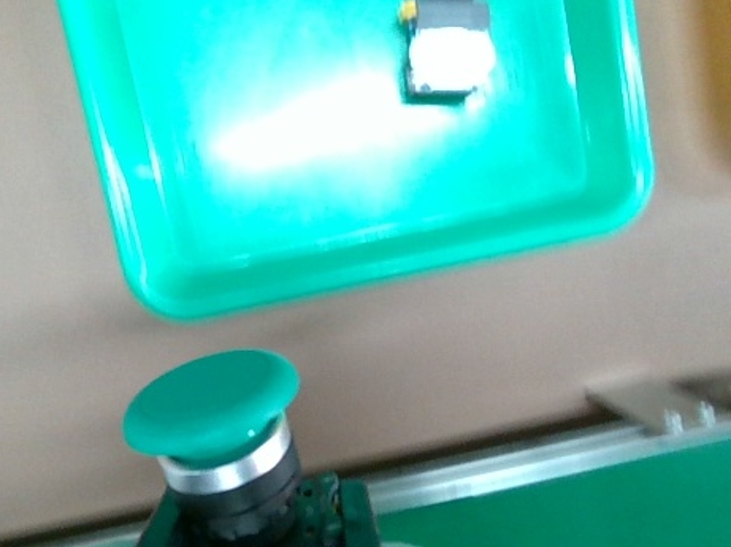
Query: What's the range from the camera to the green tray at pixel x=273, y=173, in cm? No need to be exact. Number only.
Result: 30
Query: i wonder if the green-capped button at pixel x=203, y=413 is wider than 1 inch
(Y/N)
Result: Y.
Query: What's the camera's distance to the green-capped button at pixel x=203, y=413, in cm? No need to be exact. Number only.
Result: 13
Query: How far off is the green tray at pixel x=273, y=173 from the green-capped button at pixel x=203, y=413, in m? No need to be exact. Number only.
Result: 0.19
